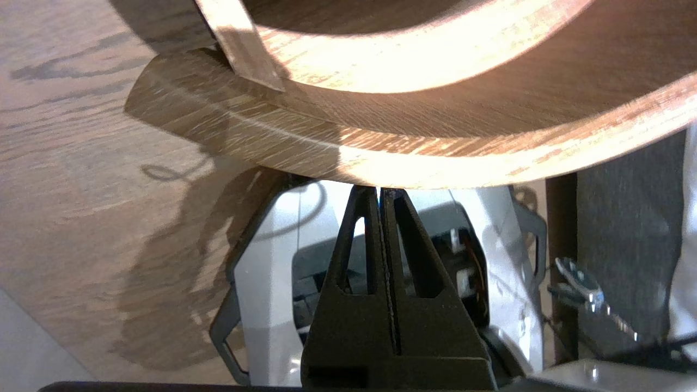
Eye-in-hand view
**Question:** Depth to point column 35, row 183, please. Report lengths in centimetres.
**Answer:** Depth: 61.8 centimetres.

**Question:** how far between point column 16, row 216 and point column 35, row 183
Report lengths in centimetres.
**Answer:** Roughly 7.5 centimetres in a straight line.

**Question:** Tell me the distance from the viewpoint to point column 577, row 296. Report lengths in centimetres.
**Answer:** It's about 38.6 centimetres away.

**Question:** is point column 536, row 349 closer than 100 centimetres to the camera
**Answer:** yes

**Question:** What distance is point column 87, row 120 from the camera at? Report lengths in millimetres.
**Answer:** Close to 602 millimetres.

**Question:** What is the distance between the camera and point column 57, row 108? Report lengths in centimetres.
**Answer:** About 58.4 centimetres.

